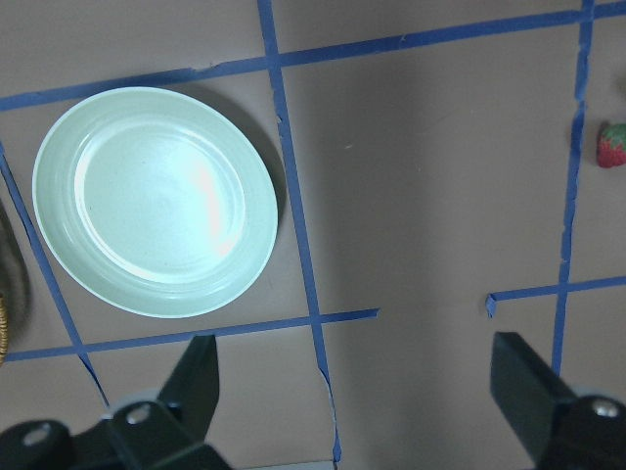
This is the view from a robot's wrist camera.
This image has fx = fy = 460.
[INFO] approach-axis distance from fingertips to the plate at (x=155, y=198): 23.3 cm
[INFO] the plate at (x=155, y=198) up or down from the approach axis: up
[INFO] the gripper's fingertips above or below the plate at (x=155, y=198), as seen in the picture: below
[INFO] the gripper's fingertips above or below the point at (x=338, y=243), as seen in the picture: below
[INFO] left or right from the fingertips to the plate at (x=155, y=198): left
